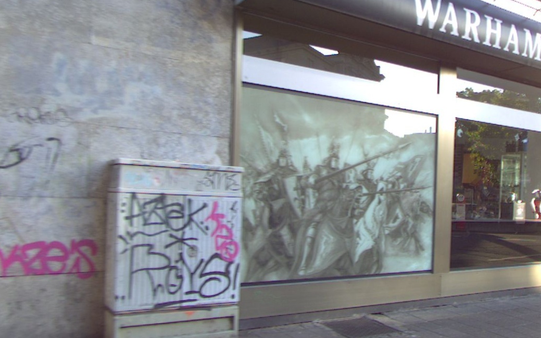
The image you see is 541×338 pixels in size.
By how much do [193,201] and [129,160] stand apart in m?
0.64

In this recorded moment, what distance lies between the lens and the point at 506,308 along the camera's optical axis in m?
6.29

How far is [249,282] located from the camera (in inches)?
196

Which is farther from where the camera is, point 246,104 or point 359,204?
point 359,204

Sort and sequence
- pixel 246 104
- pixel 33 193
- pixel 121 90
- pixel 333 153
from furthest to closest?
pixel 333 153, pixel 246 104, pixel 121 90, pixel 33 193

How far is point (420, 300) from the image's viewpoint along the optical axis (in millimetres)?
6322

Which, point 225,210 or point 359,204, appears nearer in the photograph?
point 225,210

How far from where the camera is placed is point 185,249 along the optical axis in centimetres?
447

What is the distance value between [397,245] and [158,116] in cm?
327

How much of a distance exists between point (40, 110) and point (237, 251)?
2.09 meters

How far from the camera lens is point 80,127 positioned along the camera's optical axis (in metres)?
4.41

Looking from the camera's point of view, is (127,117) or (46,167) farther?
(127,117)

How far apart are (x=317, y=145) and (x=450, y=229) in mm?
2210

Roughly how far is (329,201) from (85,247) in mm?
2599

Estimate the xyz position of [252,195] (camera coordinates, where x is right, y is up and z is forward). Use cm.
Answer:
(-18, -25, 520)

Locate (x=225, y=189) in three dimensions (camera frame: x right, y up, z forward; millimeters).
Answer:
(-400, -183, 4683)

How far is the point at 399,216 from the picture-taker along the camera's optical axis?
6.22m

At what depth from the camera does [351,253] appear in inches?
230

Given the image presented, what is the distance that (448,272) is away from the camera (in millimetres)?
6653

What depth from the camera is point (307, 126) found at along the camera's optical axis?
5.58 m

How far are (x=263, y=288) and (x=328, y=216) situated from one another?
1088 millimetres

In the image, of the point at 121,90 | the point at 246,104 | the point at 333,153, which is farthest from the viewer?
the point at 333,153

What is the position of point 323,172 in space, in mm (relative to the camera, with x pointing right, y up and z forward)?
(593, -42, 5696)
